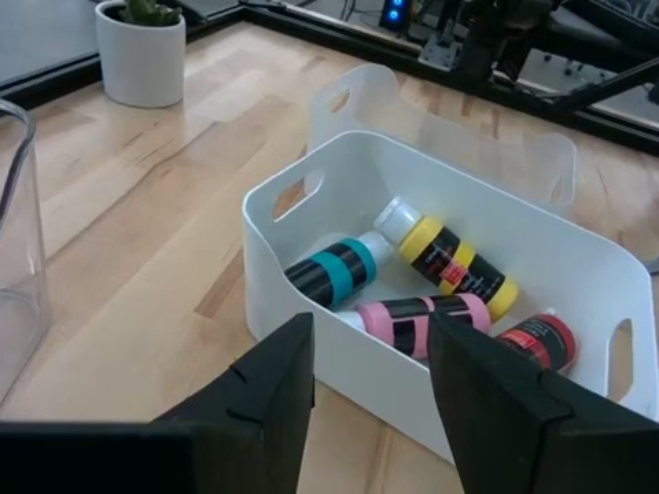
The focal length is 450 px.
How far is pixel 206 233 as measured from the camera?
0.31 m

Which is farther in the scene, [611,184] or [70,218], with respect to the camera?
[611,184]

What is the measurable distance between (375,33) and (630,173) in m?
0.43

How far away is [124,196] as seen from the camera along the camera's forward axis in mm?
319

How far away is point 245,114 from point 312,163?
0.22m

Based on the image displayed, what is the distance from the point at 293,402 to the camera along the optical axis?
0.08 meters

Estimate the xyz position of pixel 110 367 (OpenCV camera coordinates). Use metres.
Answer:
(-0.108, 0.059, 0.219)

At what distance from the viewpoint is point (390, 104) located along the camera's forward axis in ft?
1.40

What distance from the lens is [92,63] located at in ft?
1.40

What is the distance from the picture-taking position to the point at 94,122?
38.4 cm

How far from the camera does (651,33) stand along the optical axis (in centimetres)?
88.3

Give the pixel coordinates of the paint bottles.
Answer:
[424, 297]

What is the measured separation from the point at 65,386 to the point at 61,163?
195 mm

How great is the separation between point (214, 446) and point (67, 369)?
0.699ft

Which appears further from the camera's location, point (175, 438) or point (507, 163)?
point (507, 163)

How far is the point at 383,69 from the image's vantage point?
1.317 ft

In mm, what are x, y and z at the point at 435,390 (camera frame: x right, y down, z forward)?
(24, 32, 99)

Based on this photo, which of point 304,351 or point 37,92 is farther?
point 37,92
